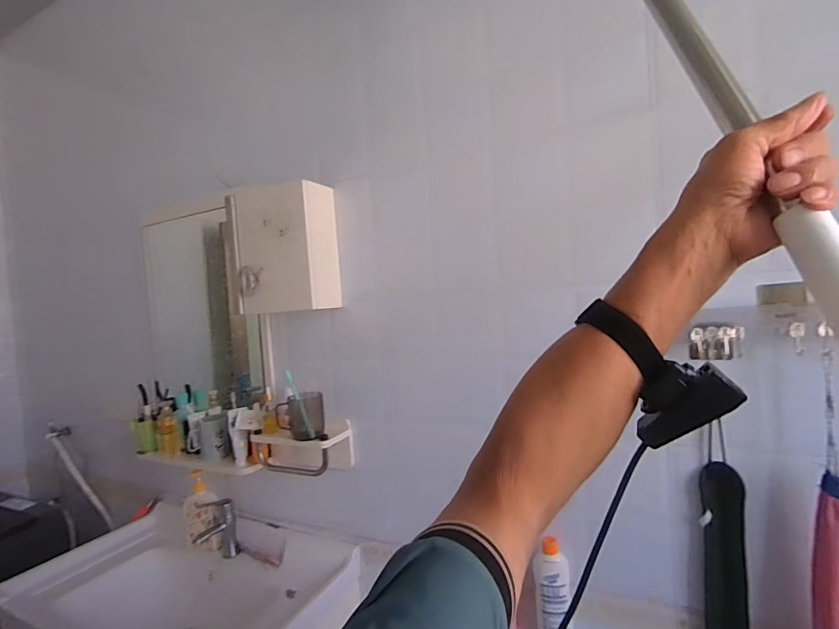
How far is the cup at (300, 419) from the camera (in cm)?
104.5
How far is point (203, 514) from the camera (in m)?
1.19
